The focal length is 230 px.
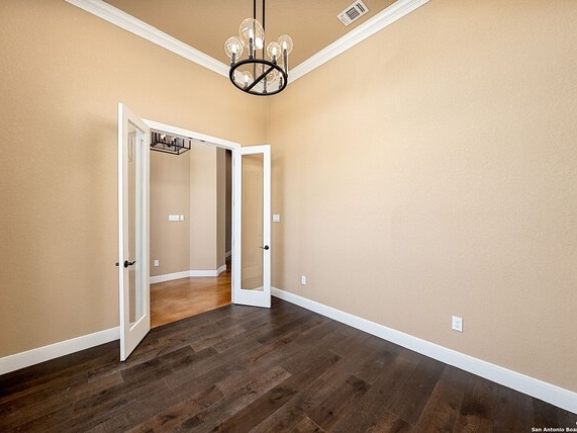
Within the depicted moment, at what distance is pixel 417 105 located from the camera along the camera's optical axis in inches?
88.8

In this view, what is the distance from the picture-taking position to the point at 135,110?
8.84ft

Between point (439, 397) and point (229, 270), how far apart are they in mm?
4668

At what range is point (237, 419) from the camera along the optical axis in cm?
155

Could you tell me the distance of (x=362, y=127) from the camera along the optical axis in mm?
2690

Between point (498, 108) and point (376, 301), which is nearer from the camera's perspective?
point (498, 108)

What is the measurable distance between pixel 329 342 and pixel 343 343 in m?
0.14

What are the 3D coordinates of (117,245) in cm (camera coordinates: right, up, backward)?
(-188, -32, -260)

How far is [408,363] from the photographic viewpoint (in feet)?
6.92

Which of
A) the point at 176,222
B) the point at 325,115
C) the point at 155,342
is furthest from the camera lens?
the point at 176,222

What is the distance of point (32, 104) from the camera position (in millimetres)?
2159

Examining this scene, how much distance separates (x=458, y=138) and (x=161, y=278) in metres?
5.28

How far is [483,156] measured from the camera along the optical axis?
6.16ft

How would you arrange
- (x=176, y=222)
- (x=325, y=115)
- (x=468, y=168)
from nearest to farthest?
(x=468, y=168)
(x=325, y=115)
(x=176, y=222)

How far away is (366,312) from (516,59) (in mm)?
2672

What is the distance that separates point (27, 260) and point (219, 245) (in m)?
3.28

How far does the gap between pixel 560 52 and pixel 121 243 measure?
12.4 feet

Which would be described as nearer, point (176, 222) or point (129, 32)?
point (129, 32)

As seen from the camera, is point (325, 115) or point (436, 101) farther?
point (325, 115)

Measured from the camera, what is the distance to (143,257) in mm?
2688

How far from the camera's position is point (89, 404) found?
5.60ft

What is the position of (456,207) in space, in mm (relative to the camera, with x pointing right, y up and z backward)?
(1519, 78, -2026)

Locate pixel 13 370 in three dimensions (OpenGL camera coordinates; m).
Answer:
(-2.40, -1.35, -2.09)
